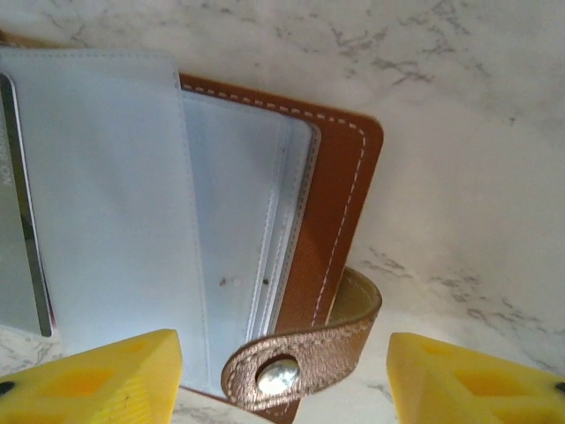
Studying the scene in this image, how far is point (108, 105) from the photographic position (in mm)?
83

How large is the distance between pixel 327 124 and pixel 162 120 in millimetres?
40

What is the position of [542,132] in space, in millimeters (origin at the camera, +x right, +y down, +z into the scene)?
(61, -19, 81)

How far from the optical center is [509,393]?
0.066m

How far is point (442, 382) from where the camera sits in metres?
0.064

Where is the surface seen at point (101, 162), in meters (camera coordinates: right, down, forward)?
(-0.047, -0.013, 0.089)

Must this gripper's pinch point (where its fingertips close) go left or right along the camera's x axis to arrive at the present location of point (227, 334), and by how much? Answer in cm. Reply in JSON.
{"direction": "left", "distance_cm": 1.8}

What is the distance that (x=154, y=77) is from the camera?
8.1cm

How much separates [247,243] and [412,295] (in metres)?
0.052

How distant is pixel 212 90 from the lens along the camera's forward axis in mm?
86

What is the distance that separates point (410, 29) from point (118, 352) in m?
0.097

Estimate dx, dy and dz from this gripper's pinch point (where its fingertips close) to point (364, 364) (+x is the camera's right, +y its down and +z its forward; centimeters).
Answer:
(2.7, 1.4, 2.4)

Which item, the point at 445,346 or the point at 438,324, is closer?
the point at 445,346

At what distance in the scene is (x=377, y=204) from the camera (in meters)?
0.094

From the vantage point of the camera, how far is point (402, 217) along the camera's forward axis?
9.4 centimetres

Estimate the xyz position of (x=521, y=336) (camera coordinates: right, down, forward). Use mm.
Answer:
(71, 36, 103)

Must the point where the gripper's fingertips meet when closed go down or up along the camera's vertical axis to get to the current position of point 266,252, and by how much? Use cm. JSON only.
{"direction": "up", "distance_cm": 2.6}

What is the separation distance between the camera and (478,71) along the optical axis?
0.256 feet

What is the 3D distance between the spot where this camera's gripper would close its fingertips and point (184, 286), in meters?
0.035

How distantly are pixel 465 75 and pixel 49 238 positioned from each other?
0.119 metres

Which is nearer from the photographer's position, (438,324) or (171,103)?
(171,103)

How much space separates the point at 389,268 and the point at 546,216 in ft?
0.136

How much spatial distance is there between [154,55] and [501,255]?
10.6 centimetres

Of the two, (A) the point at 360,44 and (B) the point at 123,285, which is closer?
(A) the point at 360,44

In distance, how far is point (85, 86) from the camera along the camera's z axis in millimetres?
82
